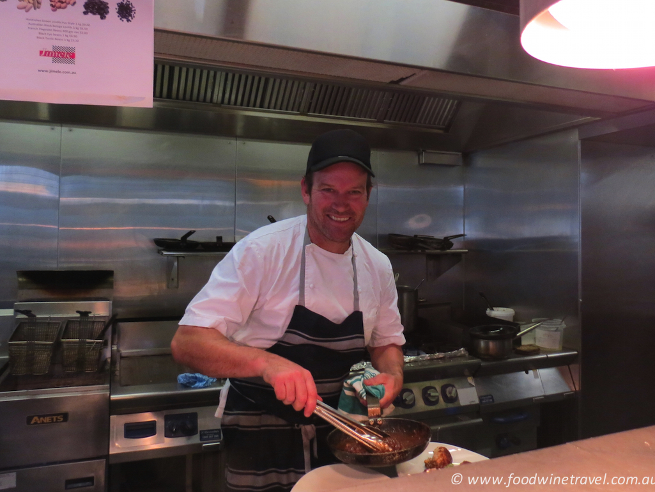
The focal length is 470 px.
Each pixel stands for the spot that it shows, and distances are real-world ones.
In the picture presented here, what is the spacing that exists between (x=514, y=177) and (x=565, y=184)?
48cm

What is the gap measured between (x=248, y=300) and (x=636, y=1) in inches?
51.8

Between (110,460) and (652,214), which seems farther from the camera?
(652,214)

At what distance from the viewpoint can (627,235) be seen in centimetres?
309

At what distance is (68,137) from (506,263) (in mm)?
3136

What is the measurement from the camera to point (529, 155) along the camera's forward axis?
335 cm

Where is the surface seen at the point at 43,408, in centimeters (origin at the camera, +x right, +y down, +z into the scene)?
(-125, 72, 208)

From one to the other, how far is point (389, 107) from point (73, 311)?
2444 millimetres

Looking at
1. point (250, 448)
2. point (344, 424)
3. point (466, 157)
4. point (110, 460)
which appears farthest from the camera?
point (466, 157)

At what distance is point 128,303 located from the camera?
3.06 m

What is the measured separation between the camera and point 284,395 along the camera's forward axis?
1.24 meters

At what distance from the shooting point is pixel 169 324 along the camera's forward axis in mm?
3020

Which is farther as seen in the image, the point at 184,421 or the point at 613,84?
the point at 184,421

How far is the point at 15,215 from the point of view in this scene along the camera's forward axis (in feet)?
9.35

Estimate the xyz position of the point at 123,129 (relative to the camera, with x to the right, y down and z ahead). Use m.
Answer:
(-1.31, -0.75, 3.03)

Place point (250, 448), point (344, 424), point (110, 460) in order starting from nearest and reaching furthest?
point (344, 424), point (250, 448), point (110, 460)

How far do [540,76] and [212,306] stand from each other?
4.56 feet

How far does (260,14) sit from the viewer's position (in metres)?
1.30

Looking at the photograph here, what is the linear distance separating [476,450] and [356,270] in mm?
1625

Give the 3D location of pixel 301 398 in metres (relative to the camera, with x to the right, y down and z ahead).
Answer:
(-0.07, 0.40, 1.23)

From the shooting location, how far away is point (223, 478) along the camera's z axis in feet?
7.64

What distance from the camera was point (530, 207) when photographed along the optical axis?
131 inches

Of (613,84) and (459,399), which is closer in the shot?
(613,84)
